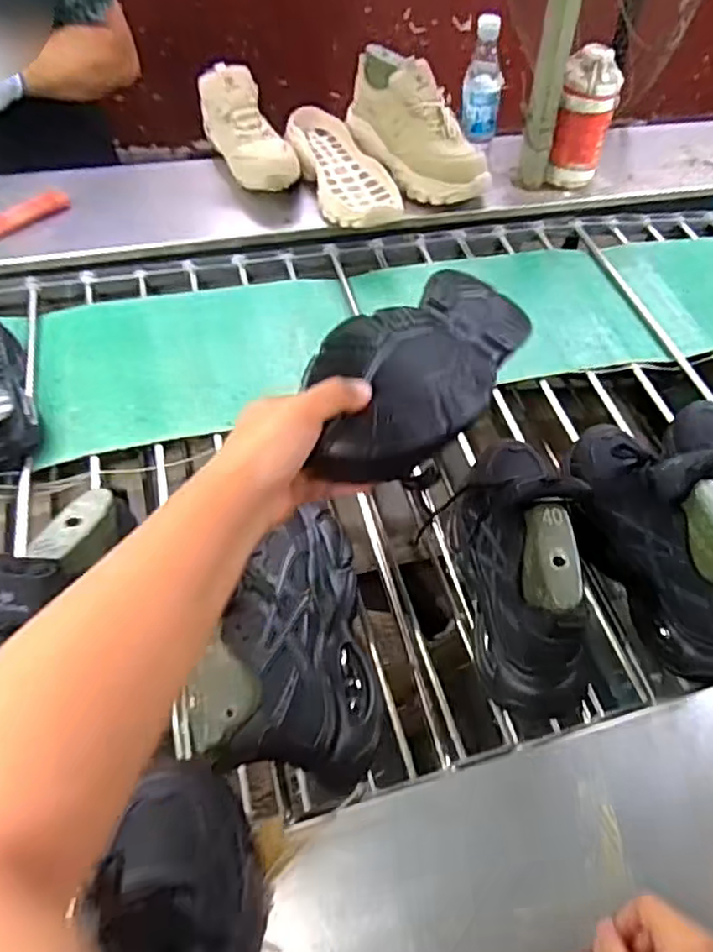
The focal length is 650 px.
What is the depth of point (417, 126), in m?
1.013
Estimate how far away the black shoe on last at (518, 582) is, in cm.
61.7
